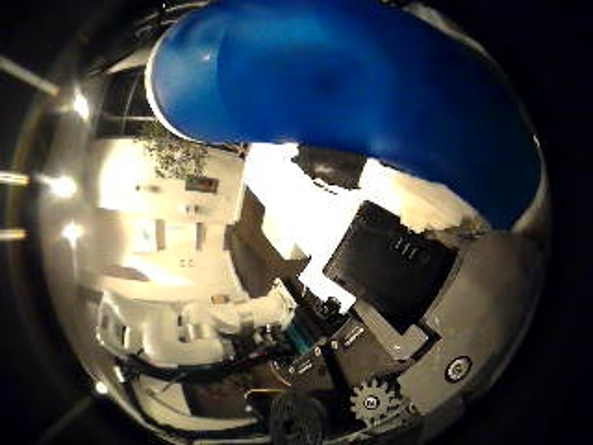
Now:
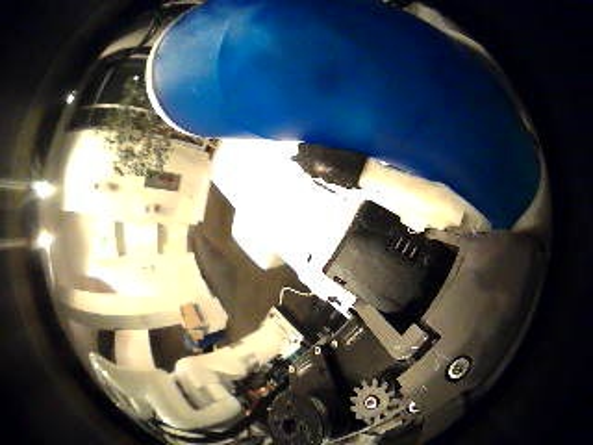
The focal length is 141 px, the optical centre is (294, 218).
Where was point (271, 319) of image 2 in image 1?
[275, 289]
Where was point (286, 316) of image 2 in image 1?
[288, 287]
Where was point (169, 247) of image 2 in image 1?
[207, 244]
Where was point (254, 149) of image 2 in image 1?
[274, 151]
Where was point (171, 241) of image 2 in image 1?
[209, 239]
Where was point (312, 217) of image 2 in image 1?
[311, 201]
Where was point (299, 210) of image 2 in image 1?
[302, 196]
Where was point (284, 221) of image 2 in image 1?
[292, 207]
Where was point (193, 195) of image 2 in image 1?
[231, 198]
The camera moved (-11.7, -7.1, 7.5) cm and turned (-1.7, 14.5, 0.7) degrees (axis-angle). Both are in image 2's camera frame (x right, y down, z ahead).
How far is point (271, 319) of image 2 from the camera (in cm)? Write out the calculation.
In image 1: (275, 289)
Lens distortion: too large to triangulate
Depth: about 38.5 cm
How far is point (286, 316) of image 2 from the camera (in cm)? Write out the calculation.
In image 1: (288, 287)
Lens distortion: too large to triangulate
Depth: about 37.5 cm
